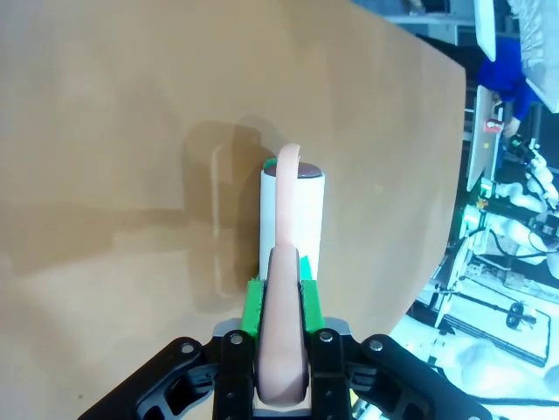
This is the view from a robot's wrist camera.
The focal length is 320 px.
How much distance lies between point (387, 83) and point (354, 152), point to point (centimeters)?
11.0

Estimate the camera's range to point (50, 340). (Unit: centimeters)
13.2

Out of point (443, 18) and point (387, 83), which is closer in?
point (387, 83)

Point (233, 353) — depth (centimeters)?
9.2

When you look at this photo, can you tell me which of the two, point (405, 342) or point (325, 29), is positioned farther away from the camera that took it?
point (405, 342)

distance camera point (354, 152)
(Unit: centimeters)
32.1

